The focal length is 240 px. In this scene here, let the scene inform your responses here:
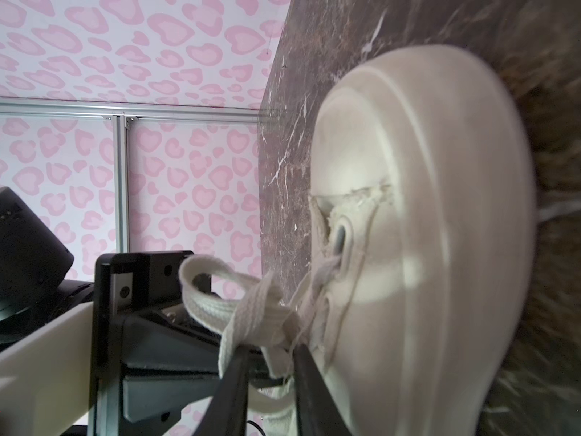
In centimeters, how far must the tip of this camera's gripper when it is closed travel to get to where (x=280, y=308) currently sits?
1.8

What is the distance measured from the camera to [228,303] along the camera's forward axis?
0.096 metres

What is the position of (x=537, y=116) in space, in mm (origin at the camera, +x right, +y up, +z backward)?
(75, 29, -81)

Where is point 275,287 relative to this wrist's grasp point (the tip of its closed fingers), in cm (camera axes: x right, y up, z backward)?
(0.3, 2.4, -0.4)

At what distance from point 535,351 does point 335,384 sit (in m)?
0.064

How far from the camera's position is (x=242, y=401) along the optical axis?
6.7 centimetres

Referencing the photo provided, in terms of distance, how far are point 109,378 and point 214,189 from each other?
0.672 meters

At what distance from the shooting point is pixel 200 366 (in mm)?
107

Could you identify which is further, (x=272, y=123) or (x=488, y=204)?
(x=272, y=123)

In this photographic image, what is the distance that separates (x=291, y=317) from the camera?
0.328 ft

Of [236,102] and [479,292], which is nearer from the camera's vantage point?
[479,292]

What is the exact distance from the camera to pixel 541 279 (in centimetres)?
8.2

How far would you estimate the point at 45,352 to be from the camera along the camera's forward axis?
9.4 cm

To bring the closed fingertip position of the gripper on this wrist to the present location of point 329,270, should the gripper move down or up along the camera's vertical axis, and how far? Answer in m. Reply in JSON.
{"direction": "up", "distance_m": 0.031}

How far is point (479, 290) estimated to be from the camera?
0.078 metres

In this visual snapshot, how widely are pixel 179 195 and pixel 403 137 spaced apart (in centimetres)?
74.9

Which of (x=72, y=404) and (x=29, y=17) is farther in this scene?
(x=29, y=17)

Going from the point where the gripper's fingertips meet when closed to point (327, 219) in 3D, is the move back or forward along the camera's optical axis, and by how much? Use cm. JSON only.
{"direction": "forward", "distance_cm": 2.2}

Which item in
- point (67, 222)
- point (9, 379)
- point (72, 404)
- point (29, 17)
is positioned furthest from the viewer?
point (67, 222)

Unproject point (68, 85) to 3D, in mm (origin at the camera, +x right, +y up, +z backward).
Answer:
(-550, 307, -561)

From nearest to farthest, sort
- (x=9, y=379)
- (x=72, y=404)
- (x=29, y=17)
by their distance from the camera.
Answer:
(x=9, y=379), (x=72, y=404), (x=29, y=17)

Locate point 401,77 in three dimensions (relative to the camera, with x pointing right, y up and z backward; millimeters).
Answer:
(36, 43, -83)

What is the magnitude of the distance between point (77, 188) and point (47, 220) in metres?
0.118

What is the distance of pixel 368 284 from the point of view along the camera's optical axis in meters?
0.086

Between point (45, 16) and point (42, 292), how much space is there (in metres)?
0.507

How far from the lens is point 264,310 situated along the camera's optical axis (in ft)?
0.297
